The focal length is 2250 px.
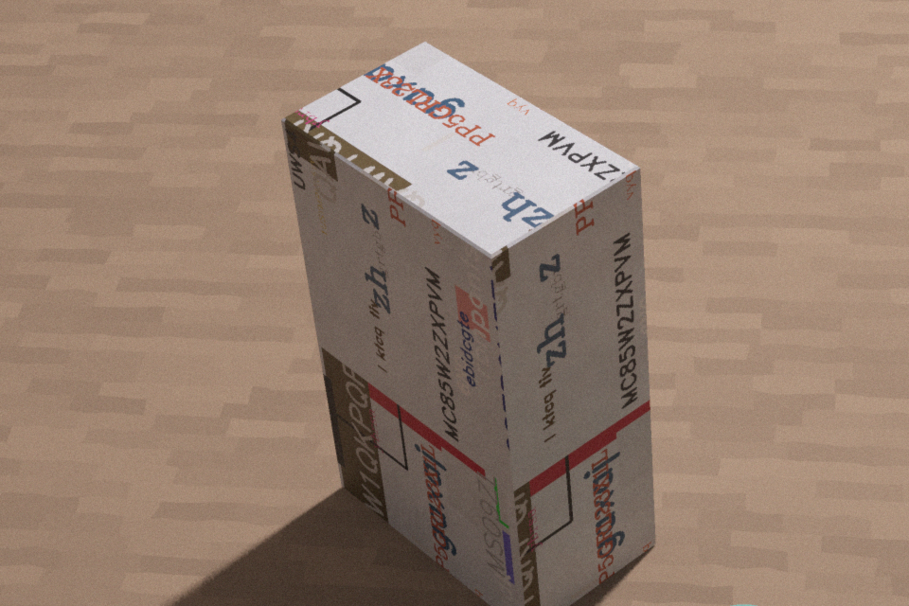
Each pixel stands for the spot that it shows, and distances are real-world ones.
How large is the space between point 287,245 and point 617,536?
238 mm

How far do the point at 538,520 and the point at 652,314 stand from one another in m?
0.17

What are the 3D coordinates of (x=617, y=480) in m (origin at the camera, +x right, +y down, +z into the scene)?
(0.056, 0.061, 0.768)

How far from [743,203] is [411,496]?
0.771ft

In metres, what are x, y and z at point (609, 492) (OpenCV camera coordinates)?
(0.053, 0.065, 0.768)

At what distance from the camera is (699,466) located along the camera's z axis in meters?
0.83

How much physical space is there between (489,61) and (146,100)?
16.1 cm

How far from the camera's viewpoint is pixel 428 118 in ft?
2.38

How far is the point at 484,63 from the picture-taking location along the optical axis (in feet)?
3.44

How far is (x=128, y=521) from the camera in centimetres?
83.6

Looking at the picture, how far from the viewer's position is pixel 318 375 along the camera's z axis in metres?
0.89

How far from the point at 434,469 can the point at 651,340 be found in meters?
0.15

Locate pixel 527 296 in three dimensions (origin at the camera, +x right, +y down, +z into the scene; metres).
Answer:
(0.022, -0.002, 0.688)

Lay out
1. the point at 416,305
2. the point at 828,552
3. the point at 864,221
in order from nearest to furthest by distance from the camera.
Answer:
the point at 416,305, the point at 828,552, the point at 864,221

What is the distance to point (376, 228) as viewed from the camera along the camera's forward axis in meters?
0.72

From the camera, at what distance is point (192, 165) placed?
1.01 meters

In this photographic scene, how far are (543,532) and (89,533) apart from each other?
18.3 centimetres

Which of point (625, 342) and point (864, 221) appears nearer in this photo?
point (625, 342)

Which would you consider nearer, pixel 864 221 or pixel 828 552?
pixel 828 552

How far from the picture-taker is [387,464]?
0.80 metres

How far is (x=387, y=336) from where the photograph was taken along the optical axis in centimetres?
74.8

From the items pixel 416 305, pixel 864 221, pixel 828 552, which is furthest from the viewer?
pixel 864 221
